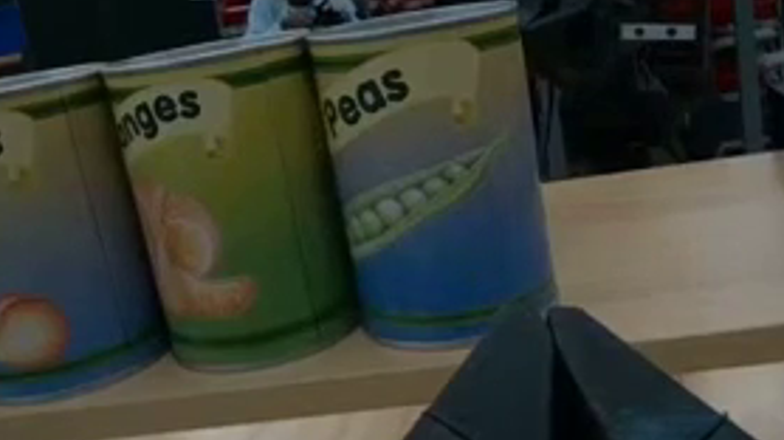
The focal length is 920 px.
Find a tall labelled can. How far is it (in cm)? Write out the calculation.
Position in the image: (218, 198)
Edges: (203, 47), (264, 363)
Span in pixels = √((264 − 203)² + (363 − 47)²) = 322 px
Physical span ≈ 9.9 cm
Depth = focal length × physical span / span in pixels = 920 × 9.9 / 322 = 28.3 cm
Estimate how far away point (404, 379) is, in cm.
27.3
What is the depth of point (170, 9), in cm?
456.7
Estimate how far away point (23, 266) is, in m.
0.277
